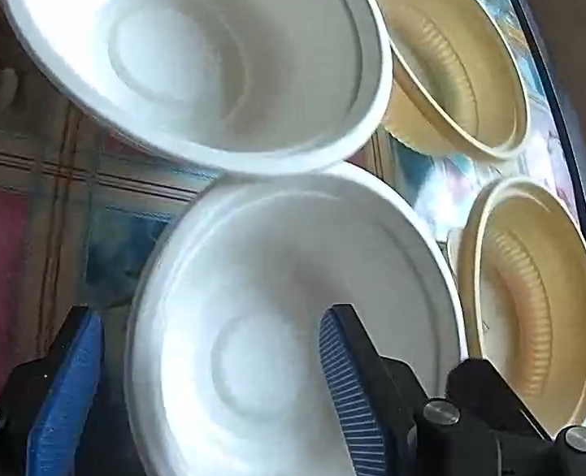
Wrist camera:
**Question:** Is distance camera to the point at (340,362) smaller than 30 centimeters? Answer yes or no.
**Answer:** yes

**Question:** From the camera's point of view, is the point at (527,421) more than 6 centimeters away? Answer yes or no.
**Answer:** yes

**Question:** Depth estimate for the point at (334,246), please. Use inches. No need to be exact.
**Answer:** about 7 inches

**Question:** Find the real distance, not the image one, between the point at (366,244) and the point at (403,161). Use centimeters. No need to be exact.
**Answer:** about 9 centimeters

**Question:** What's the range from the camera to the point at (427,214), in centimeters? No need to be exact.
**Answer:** about 26 centimeters

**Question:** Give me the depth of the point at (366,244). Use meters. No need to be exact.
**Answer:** about 0.18 meters

